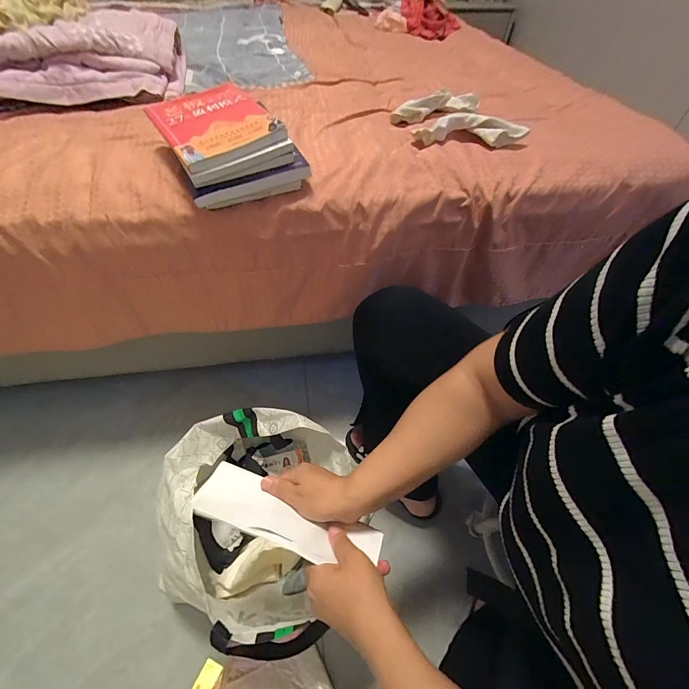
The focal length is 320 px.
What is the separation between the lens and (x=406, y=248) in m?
0.552

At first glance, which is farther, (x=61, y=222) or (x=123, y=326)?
(x=123, y=326)

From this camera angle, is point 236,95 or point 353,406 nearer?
point 236,95

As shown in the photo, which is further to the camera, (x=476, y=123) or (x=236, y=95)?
(x=476, y=123)

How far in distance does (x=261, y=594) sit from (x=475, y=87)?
1.294 m

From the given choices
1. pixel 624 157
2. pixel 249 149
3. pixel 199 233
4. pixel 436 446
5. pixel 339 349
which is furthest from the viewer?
pixel 339 349

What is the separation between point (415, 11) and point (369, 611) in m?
1.731

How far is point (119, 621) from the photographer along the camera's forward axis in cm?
57.5

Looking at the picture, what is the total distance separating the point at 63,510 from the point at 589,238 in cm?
116.9

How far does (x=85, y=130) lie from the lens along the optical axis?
2.003 ft

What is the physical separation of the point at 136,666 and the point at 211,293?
0.645 meters

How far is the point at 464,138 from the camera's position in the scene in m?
0.593

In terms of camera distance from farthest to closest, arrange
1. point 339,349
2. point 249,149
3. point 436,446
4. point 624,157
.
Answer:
point 339,349 > point 624,157 > point 249,149 > point 436,446

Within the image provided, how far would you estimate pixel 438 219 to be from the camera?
52.4cm

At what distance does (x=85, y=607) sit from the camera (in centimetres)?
58.5

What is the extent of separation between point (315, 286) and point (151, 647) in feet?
2.261

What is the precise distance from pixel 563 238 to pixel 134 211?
71.1 cm

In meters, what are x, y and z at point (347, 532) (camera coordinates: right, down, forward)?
(0.004, 0.222, 0.382)

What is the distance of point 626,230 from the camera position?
57.6 cm

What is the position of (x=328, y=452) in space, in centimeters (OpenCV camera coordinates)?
(-2.9, 19.4, 57.9)

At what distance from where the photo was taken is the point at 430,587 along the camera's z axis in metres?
0.610

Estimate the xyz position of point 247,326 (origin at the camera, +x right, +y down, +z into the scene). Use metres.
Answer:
(-0.190, -0.035, 0.631)

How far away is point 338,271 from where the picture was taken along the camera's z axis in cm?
56.0
